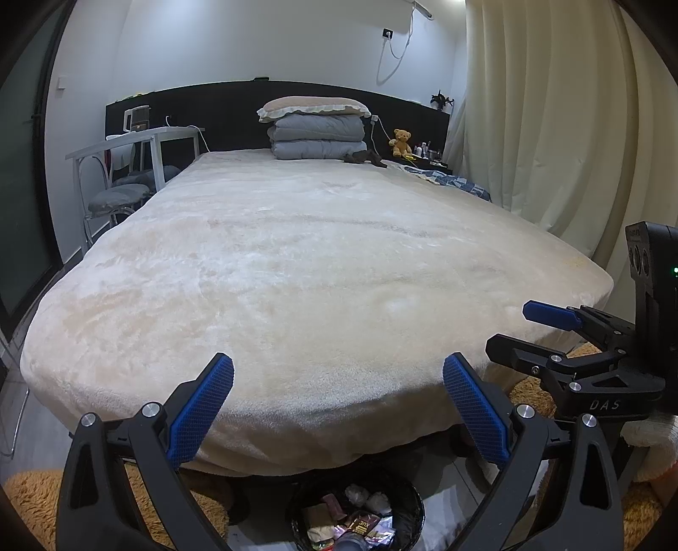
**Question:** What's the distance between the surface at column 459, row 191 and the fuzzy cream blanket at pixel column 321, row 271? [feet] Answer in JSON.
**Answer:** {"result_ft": 3.8}

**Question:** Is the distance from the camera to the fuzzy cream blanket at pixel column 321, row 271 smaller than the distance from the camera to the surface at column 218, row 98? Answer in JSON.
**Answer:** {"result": true}

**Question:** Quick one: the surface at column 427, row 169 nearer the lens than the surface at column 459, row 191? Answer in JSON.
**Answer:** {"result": false}

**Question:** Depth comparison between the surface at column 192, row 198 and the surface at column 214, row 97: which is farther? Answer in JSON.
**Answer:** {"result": "surface at column 214, row 97"}

